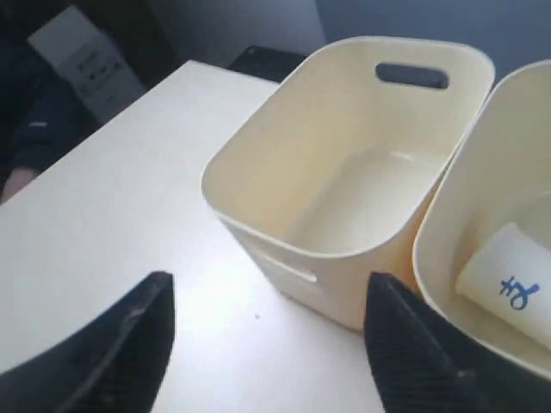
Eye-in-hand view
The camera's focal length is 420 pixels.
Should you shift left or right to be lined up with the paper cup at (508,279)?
Right.
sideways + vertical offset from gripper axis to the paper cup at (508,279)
Right 166 mm, down 92 mm.
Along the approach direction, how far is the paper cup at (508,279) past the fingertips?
About 156 mm.
